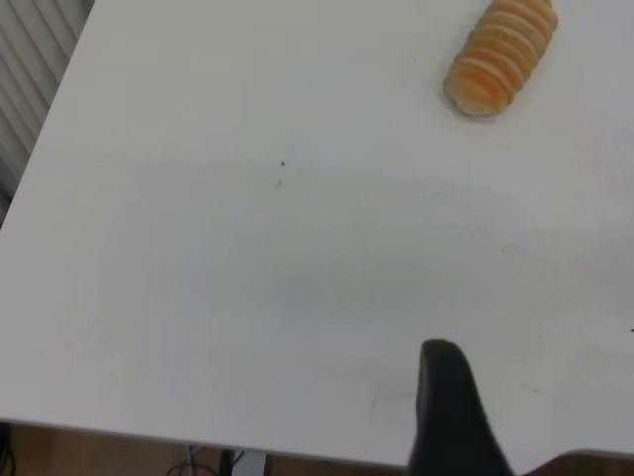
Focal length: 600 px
Estimate the distance between the camera and point (294,62). Answer in inches. Approx. 22.4 inches.
Estimate the distance between the camera and point (488,215). Answer in inches. Approx. 19.6 inches.
Estimate the distance between the camera and point (177,219). Answer in inches. Approx. 19.5 inches.
Estimate the distance between the camera and point (53,341). Answer in inches. Approx. 17.7 inches.
